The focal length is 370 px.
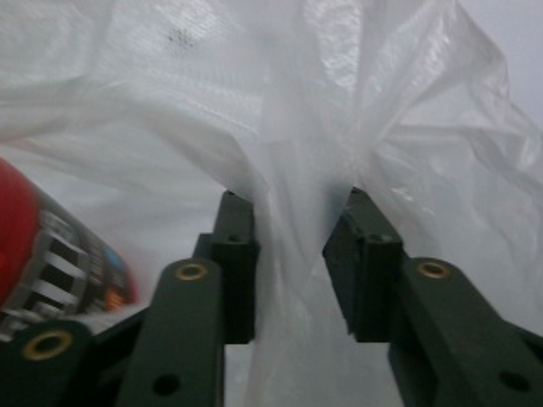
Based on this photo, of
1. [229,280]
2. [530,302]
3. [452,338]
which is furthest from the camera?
[530,302]

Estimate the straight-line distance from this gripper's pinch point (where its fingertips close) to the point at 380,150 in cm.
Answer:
3.9

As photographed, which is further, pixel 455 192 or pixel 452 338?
pixel 455 192

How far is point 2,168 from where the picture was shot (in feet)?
0.274

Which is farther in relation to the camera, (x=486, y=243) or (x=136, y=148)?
(x=136, y=148)

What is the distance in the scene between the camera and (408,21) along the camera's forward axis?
0.132 meters

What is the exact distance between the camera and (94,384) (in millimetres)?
57

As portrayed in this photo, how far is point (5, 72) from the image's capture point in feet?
0.490

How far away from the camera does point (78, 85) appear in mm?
143

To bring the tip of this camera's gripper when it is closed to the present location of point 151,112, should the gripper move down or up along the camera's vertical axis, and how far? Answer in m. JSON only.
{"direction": "up", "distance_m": 0.039}

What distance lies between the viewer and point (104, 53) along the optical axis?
149 millimetres

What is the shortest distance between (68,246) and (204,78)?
0.245 feet

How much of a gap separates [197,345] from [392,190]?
0.281 feet

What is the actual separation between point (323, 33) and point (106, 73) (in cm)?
8.5

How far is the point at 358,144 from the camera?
0.119 metres

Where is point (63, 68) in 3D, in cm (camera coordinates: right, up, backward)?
(-8.4, 5.4, -14.7)

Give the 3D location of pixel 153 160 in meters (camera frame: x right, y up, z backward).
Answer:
(-0.043, 0.016, -0.135)

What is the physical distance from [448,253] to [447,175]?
0.027m

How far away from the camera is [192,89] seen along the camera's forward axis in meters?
0.134

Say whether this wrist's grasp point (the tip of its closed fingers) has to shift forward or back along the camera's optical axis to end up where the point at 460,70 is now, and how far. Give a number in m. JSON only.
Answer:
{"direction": "forward", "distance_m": 0.022}

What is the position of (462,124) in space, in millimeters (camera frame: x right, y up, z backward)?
(67, 28, -128)

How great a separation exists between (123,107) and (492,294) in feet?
0.456

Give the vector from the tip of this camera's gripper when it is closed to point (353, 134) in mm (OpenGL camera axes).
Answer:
(18, 28, -6)

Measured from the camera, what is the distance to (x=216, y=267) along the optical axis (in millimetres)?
71

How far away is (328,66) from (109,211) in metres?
0.095

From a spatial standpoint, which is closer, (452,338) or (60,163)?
(452,338)

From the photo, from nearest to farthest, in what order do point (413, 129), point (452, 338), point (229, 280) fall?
point (452, 338) → point (229, 280) → point (413, 129)
